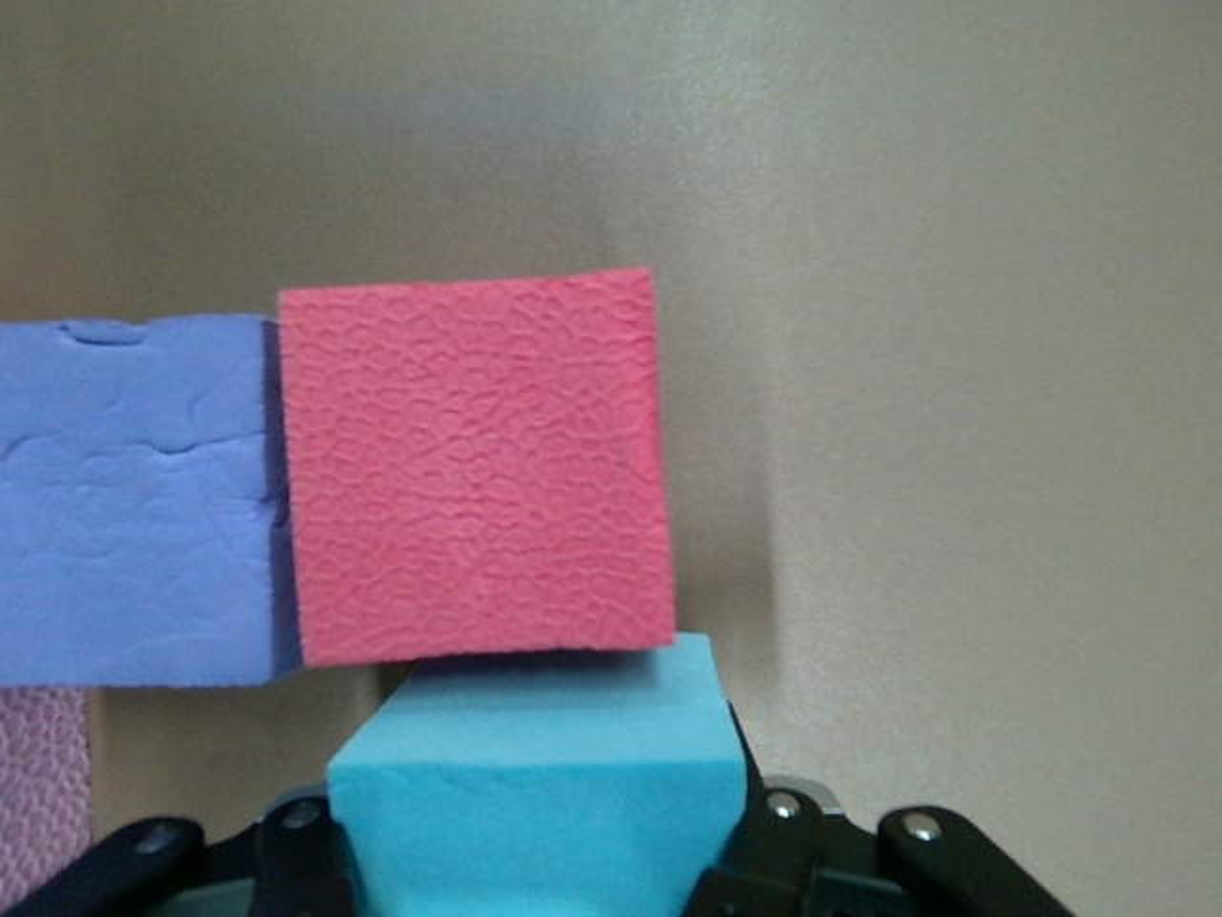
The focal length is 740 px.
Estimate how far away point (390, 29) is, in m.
0.174
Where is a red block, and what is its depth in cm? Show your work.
Pixel: (472, 421)
Endpoints: (291, 480), (659, 457)
Span in pixels = sqrt((659 - 291)**2 + (480 - 457)**2) = 369 px
Physical span ~ 6.1 cm
Distance = focal length * physical span / span in pixels = 740 * 6.1 / 369 = 12.2 cm
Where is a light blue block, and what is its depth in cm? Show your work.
Pixel: (569, 784)
Endpoints: (335, 814), (743, 768)
Span in pixels = sqrt((743 - 335)**2 + (814 - 768)**2) = 411 px
Physical span ~ 5.7 cm
Distance = focal length * physical span / span in pixels = 740 * 5.7 / 411 = 10.3 cm
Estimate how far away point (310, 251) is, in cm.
17.5
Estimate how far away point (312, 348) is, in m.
0.122
